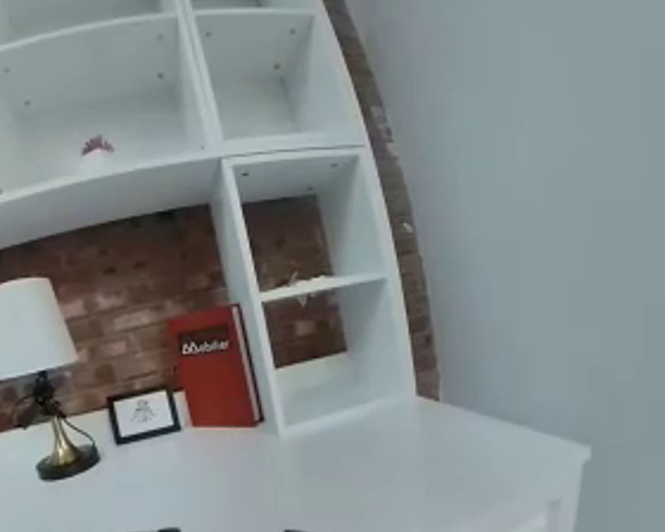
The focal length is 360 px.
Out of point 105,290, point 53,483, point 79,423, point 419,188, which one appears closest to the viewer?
point 53,483

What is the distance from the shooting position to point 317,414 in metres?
0.654

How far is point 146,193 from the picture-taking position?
666 mm

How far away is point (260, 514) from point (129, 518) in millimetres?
183

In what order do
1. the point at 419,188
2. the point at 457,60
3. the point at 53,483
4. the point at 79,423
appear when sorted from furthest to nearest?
the point at 419,188 > the point at 457,60 > the point at 79,423 > the point at 53,483

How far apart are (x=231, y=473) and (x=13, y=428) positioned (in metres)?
0.652

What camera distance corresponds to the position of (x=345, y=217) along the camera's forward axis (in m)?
0.833

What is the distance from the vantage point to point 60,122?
707 millimetres

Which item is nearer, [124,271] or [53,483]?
[53,483]

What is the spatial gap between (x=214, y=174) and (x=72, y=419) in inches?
24.86

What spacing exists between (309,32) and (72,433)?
104.6cm

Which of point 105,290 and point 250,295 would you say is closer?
point 250,295

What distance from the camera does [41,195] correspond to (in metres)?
0.495

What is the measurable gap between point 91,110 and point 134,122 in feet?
0.369

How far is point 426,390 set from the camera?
111.6 centimetres

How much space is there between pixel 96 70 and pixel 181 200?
35.6cm

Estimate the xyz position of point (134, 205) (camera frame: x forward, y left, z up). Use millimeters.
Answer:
(698, 409, 146)

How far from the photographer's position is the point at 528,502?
0.330 m

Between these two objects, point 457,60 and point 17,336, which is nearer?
point 17,336

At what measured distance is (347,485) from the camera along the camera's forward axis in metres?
0.403

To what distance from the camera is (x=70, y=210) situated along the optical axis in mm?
592

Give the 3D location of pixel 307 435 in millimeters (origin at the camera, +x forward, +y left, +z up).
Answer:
(586, 34, -295)

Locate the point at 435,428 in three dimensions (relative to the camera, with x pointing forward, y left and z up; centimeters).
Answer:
(54.6, -17.6, -25.0)
